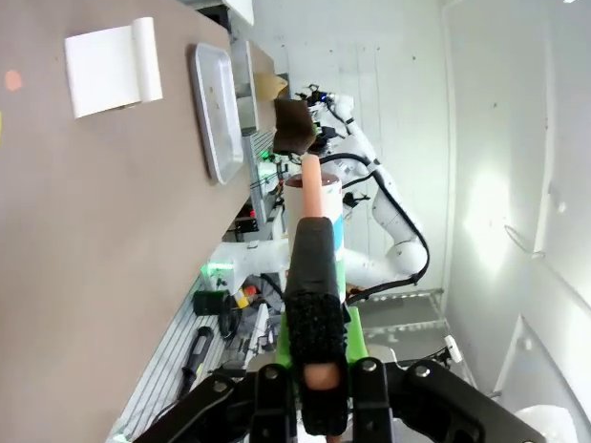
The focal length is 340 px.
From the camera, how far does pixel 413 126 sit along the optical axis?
4001 millimetres

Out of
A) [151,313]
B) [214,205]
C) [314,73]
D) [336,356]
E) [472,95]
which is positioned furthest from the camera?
[314,73]

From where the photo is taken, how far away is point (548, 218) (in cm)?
205.9

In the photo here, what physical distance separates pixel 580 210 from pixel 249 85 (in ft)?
7.590

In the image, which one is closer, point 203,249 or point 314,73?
point 203,249

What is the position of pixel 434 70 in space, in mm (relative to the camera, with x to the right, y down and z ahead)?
(1687, -1876, 3721)

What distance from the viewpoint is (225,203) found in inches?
37.54

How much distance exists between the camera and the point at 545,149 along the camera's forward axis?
194.5 centimetres

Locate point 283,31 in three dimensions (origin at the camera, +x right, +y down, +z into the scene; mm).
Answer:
(-163, -2368, 3870)

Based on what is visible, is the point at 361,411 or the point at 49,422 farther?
the point at 49,422

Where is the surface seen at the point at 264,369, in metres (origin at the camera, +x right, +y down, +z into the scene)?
(-0.010, 0.047, 0.103)

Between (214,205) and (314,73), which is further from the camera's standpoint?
(314,73)

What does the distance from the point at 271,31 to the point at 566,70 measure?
338.3 cm

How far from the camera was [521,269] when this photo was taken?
2509mm

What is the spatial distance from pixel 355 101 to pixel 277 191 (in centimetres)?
197.6

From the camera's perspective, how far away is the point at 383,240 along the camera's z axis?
14.199ft

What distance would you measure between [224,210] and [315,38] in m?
3.684

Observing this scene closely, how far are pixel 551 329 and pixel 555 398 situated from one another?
1.831 feet

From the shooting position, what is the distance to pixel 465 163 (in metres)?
3.669

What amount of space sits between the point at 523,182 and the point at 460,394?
297.6 centimetres

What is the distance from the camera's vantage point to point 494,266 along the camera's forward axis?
10.156ft

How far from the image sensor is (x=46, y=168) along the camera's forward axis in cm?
29.3

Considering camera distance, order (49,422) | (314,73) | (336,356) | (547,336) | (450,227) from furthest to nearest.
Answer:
(450,227), (314,73), (547,336), (49,422), (336,356)
